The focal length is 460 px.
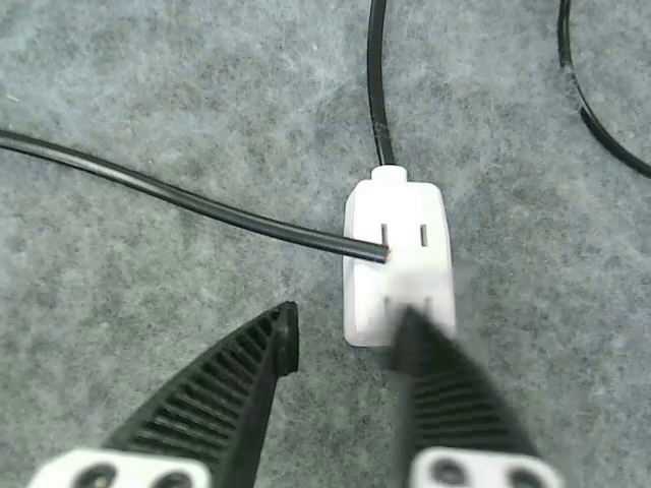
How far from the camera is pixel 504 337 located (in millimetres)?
155

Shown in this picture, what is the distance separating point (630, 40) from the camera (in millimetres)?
185

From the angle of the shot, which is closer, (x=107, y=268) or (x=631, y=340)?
(x=107, y=268)

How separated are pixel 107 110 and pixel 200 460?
113mm

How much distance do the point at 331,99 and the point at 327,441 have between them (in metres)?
0.111

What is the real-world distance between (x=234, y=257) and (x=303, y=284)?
0.023 m

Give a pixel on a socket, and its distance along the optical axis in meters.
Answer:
(396, 255), 0.133 meters

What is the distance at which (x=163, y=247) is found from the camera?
0.141m

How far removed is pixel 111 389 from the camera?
13.2cm

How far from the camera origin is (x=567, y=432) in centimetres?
15.3

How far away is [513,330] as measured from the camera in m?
0.156

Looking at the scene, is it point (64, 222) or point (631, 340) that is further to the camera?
point (631, 340)

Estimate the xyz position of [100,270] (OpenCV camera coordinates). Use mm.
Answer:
(-70, 8, 137)

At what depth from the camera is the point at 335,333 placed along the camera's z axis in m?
0.146

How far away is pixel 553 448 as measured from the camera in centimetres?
15.1

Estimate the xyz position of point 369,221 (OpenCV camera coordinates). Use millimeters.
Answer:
(10, -7, 135)

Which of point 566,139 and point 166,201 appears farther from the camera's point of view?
point 566,139
